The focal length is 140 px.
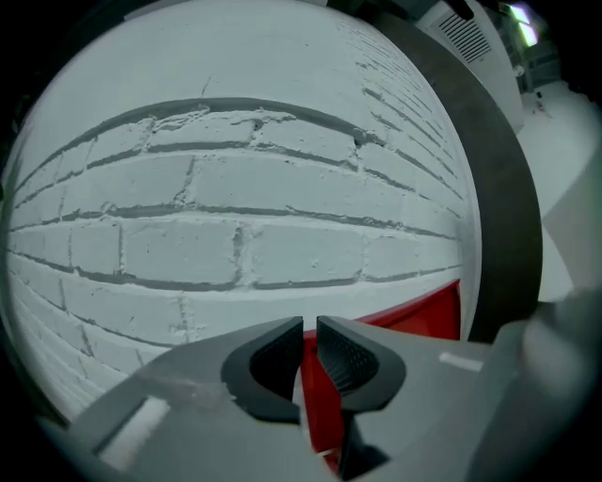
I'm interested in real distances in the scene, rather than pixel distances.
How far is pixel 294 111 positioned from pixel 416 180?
0.19 metres

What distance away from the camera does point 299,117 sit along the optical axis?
4.38 inches

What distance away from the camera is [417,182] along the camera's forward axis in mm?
170

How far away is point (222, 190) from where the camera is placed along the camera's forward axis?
97 millimetres

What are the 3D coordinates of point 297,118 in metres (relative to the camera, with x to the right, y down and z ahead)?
(-0.006, -0.118, 0.109)

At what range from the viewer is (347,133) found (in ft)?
0.42

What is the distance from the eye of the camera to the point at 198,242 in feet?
0.30

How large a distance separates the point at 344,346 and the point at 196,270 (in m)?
0.11

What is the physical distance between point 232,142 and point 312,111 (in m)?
0.09

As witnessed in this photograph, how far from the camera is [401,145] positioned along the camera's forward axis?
157 millimetres

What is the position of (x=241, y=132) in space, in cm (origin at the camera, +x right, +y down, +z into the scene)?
(-5.2, -9.3, 9.6)

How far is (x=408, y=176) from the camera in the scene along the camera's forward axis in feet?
0.53

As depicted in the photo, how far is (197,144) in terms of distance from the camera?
0.277ft

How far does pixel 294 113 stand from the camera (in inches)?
4.22

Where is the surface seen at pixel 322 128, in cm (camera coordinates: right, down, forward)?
(1.8, -11.4, 11.9)

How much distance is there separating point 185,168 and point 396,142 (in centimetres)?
24.5
